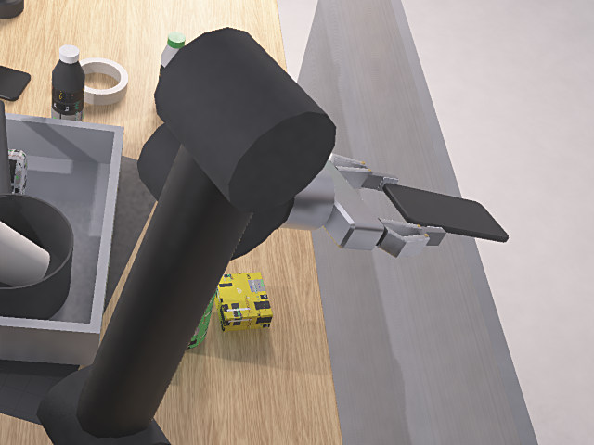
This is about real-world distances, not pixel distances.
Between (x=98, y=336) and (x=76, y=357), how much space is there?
0.190 ft

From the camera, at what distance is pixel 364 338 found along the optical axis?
157.7 centimetres

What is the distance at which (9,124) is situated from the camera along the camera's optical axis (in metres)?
1.410

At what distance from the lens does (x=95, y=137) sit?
143.7 centimetres

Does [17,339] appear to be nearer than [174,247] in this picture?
No

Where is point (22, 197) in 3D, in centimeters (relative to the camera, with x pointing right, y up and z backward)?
(-38.1, 3.4, -127.4)

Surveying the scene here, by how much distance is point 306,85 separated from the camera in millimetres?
2149

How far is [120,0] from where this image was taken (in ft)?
5.897

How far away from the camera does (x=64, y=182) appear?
143.4cm

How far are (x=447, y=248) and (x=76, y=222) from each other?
0.557 meters

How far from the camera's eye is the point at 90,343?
3.888 ft

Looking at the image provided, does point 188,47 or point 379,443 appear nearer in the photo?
point 188,47

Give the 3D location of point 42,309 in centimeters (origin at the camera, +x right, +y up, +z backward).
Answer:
(-34.1, -11.6, -122.5)

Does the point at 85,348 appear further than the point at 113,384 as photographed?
Yes

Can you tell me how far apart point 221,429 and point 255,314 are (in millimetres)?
177

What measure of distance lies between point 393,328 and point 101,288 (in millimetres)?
468

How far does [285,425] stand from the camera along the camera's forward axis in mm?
1221
